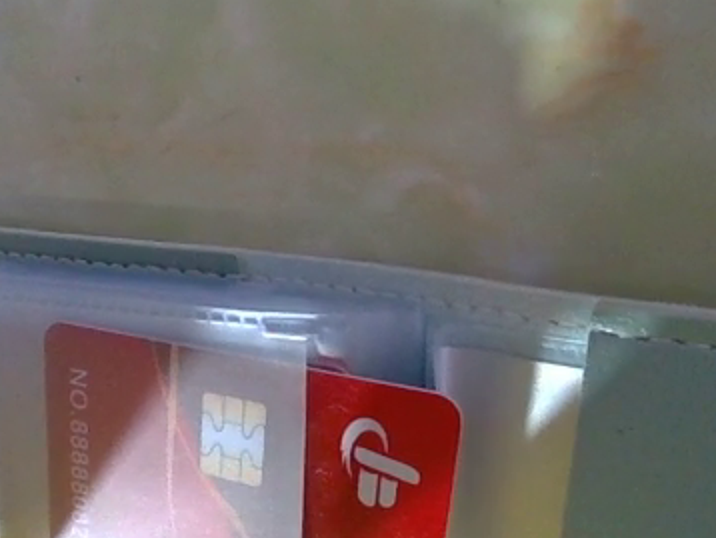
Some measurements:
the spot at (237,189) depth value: 10.1cm
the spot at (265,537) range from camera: 9.1cm
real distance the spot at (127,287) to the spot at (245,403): 2.2cm
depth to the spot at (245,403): 8.9cm
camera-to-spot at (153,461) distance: 9.5cm
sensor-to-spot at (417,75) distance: 9.1cm
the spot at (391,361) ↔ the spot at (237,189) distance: 3.1cm
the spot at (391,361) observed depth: 8.7cm
